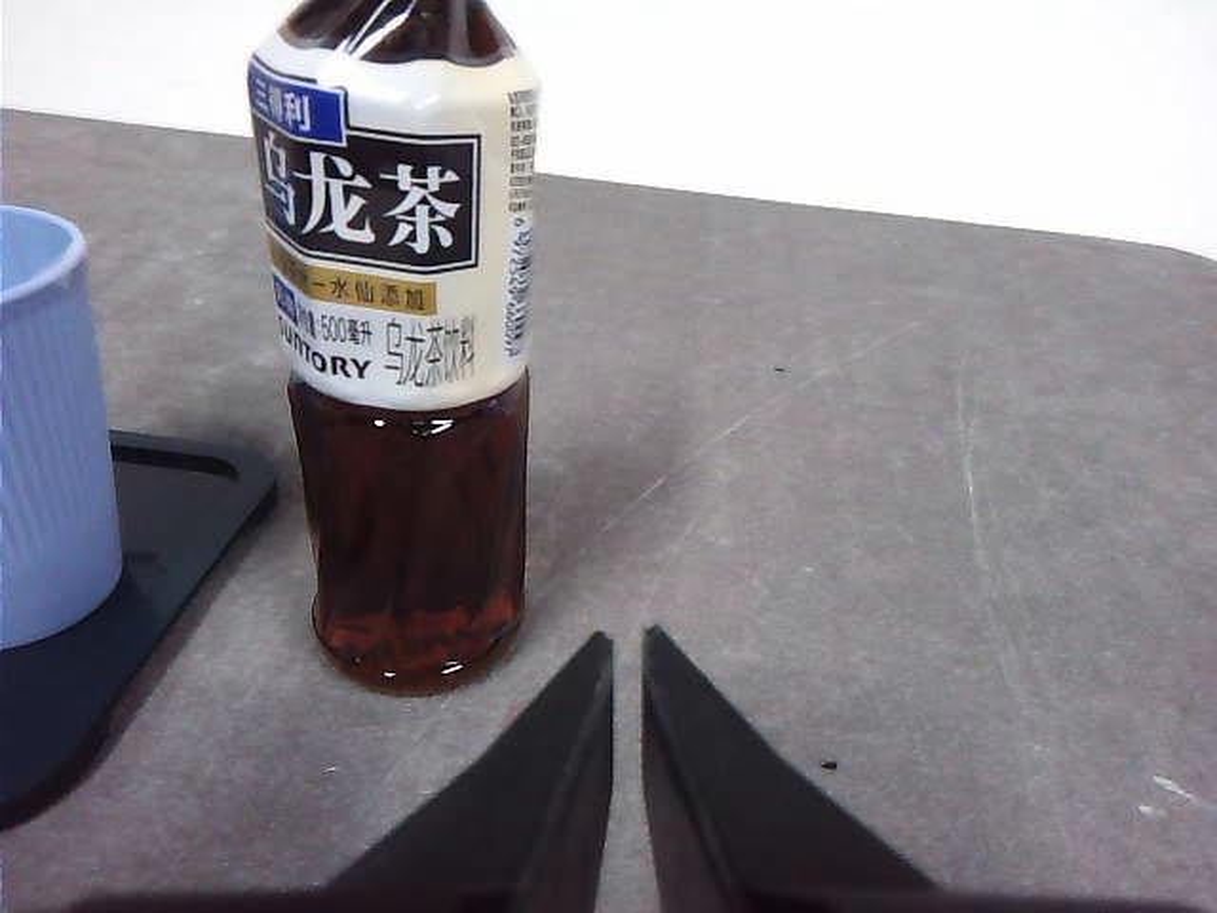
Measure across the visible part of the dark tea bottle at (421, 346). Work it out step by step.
Real size ≈ 5.5 cm
Edge pixels: (286, 346), (525, 346)
Size in pixels = 525 − 286 = 239 px
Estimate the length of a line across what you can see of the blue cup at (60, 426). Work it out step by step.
Real size ≈ 11.7 cm
Edge pixels: (60, 219), (60, 630)
Size in pixels = 630 − 219 = 411 px
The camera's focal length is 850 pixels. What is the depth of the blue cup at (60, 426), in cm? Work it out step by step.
Distance = focal length × real size ÷ size in pixels = 850 × 11.7 ÷ 411 = 24.2 cm
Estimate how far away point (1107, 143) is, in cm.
64.1
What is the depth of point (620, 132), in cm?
66.1
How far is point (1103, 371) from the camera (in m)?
0.479
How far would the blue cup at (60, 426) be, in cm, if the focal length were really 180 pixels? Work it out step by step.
Distance = focal length × real size ÷ size in pixels = 180 × 11.7 ÷ 411 = 5.1 cm
